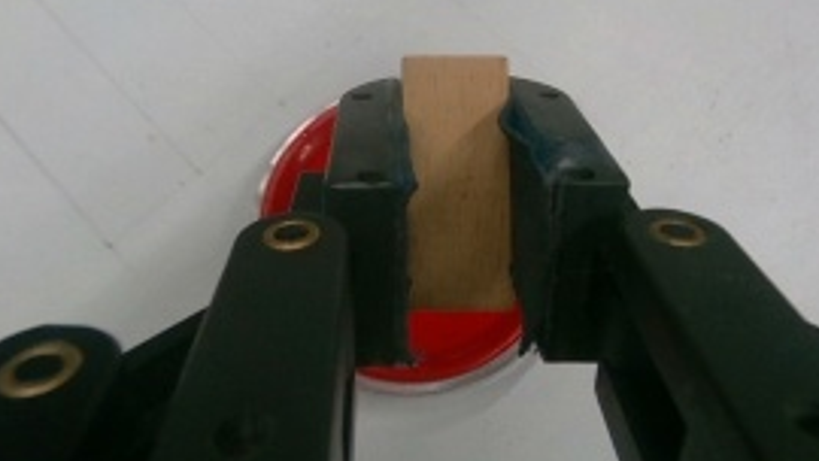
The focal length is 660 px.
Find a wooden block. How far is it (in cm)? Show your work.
Pixel: (453, 86)
Edges: (454, 58), (458, 307)
Size in pixels = sqrt((458 - 454)^2 + (307 - 58)^2) = 249 px
Physical size ≈ 3.8 cm
Distance = focal length * physical size / size in pixels = 660 * 3.8 / 249 = 10.1 cm
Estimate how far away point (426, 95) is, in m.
0.102
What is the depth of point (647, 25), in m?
0.199
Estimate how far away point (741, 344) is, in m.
0.061
